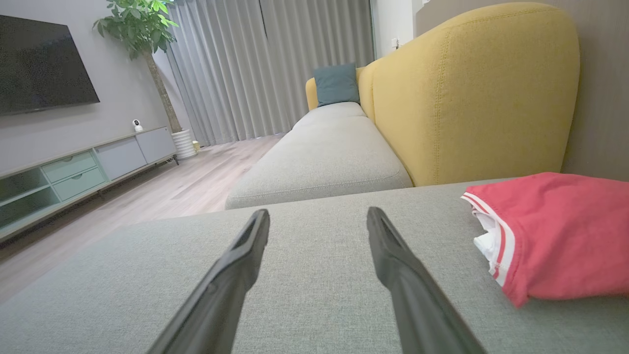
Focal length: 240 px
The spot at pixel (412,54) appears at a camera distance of 63 cm.
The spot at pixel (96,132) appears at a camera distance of 240 cm.
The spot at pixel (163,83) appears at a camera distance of 327 cm.
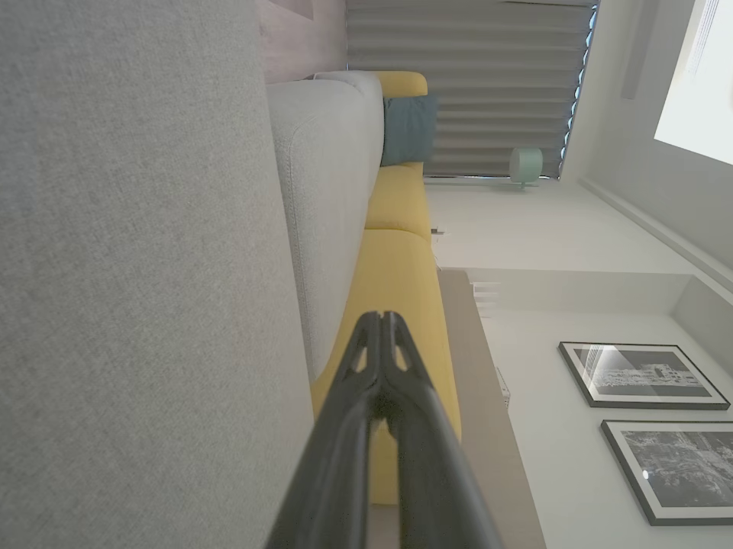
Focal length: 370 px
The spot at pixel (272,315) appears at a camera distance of 36 cm.
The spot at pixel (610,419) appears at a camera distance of 146 cm.
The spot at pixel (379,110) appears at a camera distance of 218 cm.
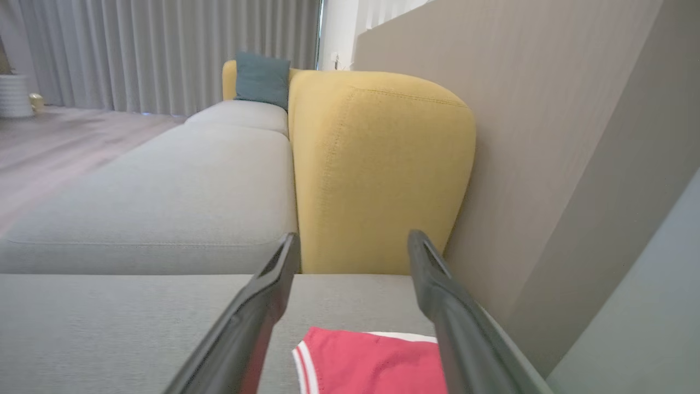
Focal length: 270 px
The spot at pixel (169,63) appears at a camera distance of 294 cm.
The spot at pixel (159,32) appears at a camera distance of 280 cm.
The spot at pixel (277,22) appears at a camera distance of 299 cm.
